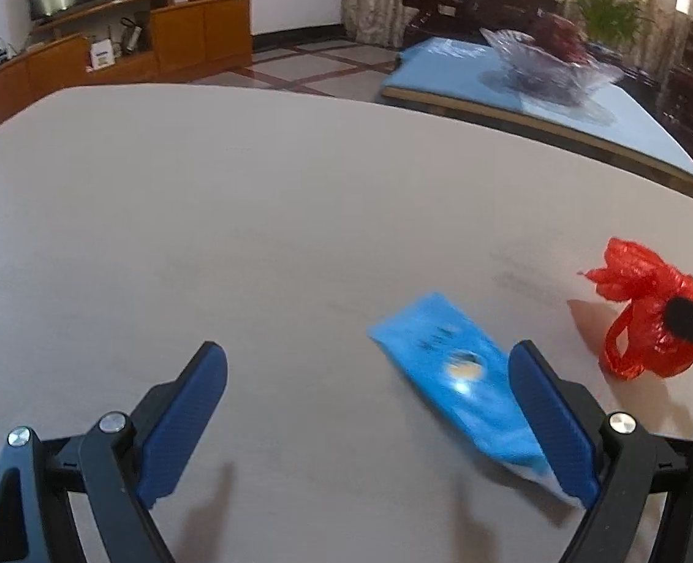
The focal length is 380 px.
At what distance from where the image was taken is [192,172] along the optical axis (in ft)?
1.043

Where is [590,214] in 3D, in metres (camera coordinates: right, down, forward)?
(0.220, -0.057, 0.285)

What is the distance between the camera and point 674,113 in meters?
1.170

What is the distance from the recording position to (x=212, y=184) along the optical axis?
303mm

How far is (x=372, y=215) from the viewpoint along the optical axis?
0.274 metres

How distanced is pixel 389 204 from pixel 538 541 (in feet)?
0.806

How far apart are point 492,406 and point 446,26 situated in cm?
260.5

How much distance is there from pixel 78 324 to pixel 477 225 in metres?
0.287

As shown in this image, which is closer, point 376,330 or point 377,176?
point 376,330

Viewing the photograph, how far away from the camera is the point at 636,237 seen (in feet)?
0.865

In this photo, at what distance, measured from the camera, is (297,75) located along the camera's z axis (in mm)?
2240

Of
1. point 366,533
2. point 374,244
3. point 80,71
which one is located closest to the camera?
point 366,533

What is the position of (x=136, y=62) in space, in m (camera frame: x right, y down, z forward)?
(-1.423, -1.391, 1.891)

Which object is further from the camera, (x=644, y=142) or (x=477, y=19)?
(x=477, y=19)

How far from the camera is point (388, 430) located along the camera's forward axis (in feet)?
0.530

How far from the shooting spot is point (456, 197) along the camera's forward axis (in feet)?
0.964

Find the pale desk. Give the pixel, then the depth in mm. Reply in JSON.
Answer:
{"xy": [181, 212], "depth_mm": 275}

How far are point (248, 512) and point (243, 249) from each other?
0.545 ft

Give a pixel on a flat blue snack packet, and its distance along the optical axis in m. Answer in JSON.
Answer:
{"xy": [458, 378], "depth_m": 0.170}
